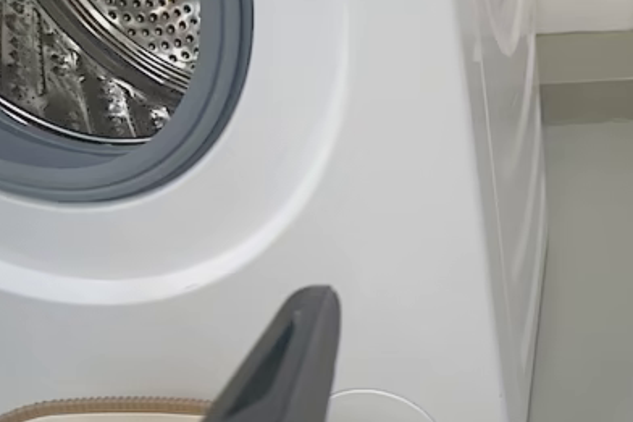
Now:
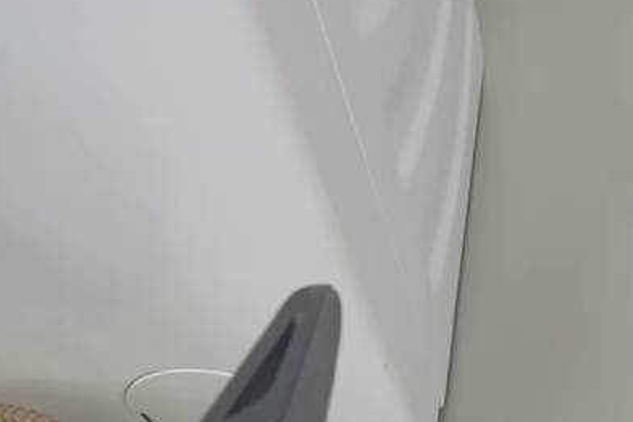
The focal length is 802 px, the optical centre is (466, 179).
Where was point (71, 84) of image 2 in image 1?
[363, 186]
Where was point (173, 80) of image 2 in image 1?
[422, 187]
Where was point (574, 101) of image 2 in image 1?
[618, 260]
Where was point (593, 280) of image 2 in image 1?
out of view
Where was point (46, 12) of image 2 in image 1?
[365, 145]
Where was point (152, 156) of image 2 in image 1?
[394, 232]
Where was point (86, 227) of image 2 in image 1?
[337, 277]
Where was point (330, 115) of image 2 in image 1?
[491, 220]
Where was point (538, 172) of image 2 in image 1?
[591, 308]
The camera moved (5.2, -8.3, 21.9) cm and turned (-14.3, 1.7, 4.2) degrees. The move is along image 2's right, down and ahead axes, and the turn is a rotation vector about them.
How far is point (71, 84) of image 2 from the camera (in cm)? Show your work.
Same point in image 1: (363, 186)
Lens distortion: small
Without the rotation = (363, 186) rotated by (14.3, -1.7, -4.2) degrees = (329, -9)
Disparity in x = 329 − 71 = 258 px
Pixels from centre = 329 − 466 = -137 px
Depth = (focal length × move right − pixels from centre × move ahead) / disparity = (802 × 5.2 − (-137) × 21.9) / 258 = (4170.4 − (-3000.3)) / 258 = 7170.7 / 258 = 27.8 cm
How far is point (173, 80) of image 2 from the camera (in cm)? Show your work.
Same point in image 1: (422, 187)
Lens distortion: small
Without the rotation = (422, 187) rotated by (14.3, -1.7, -4.2) degrees = (390, -13)
Disparity in x = 390 − 173 = 217 px
Pixels from centre = 390 − 466 = -76 px
Depth = (focal length × move right − pixels from centre × move ahead) / disparity = (802 × 5.2 − (-76) × 21.9) / 217 = (4170.4 − (-1664.4)) / 217 = 5834.8 / 217 = 26.9 cm
